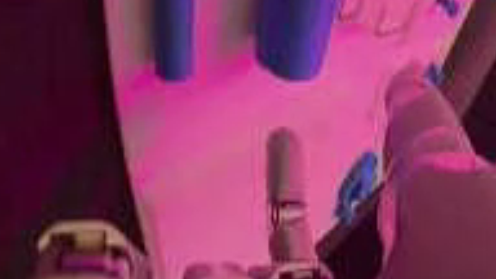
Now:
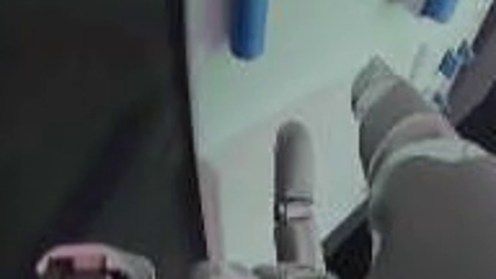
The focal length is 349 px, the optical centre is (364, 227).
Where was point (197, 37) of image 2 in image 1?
[121, 60]
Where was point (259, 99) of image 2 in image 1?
[199, 125]
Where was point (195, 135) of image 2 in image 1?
[128, 165]
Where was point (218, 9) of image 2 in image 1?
[144, 28]
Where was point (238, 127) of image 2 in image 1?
[178, 156]
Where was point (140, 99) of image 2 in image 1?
[65, 127]
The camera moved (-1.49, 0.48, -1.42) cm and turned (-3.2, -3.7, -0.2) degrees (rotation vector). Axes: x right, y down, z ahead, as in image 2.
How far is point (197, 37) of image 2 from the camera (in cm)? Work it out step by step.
Same point in image 1: (121, 60)
Lens distortion: too large to triangulate
Estimated depth ≈ 11.7 cm
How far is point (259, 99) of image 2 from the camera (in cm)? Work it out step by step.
Same point in image 1: (199, 125)
Lens distortion: too large to triangulate
Estimated depth ≈ 17.1 cm
